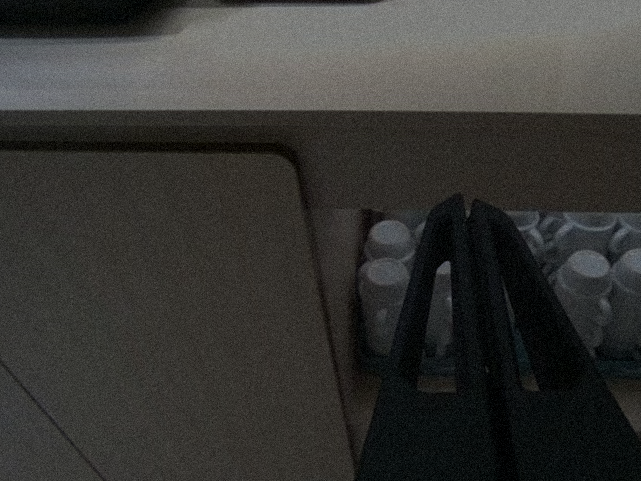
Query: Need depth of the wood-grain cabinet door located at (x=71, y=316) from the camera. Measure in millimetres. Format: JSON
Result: {"value_mm": 688}
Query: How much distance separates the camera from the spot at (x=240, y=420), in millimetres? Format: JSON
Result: {"value_mm": 800}
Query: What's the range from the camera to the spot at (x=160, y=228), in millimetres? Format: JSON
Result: {"value_mm": 567}
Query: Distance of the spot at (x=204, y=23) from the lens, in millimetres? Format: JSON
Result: {"value_mm": 614}
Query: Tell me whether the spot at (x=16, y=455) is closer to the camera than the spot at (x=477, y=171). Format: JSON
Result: {"value": false}
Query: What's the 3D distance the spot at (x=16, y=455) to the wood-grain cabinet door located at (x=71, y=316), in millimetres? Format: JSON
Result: {"value_mm": 426}
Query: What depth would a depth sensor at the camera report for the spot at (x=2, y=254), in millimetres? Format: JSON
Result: {"value_mm": 630}
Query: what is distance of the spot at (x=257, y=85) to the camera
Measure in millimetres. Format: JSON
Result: {"value_mm": 500}
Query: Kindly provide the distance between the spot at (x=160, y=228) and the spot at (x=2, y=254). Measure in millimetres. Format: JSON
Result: {"value_mm": 178}
